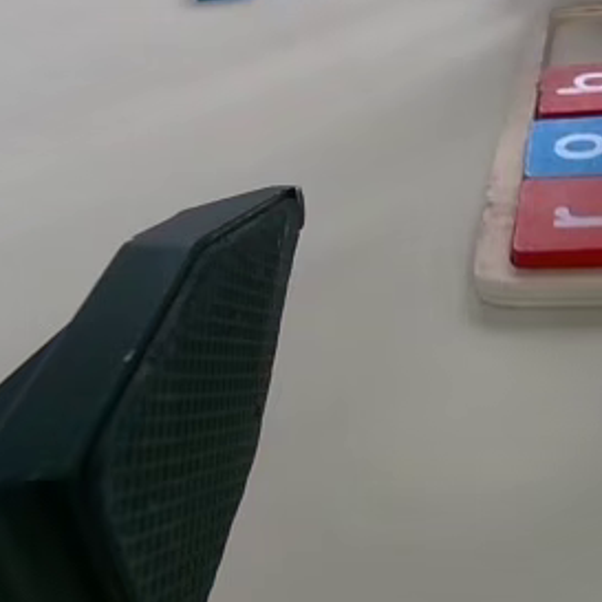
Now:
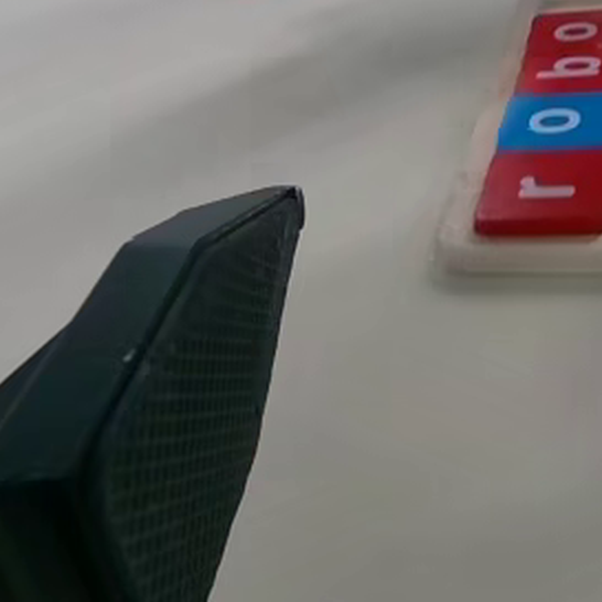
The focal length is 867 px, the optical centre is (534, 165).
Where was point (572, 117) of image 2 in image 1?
[598, 142]
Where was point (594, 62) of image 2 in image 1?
out of view
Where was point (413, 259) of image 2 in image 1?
[447, 292]
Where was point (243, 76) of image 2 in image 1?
[244, 98]
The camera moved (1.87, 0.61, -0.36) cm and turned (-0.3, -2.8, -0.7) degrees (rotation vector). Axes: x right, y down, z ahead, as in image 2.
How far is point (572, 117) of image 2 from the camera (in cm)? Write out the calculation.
Same point in image 1: (598, 142)
Lens distortion: small
With the camera's turn undone = (598, 142) rotated by (0.3, 2.8, 0.7) degrees = (641, 138)
Disparity in x = 641 - 572 = 69 px
Pixels from centre = 641 - 534 = 107 px
Depth = (focal length * move right - pixels from centre * move ahead) / disparity = (867 * 1.87 - 107 * (-0.36)) / 69 = (1621.29 - (-38.52)) / 69 = 1659.81 / 69 = 24.1 cm
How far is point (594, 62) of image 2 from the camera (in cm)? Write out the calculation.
Same point in image 1: out of view, so can't triangulate
Depth by eye: about 27.1 cm
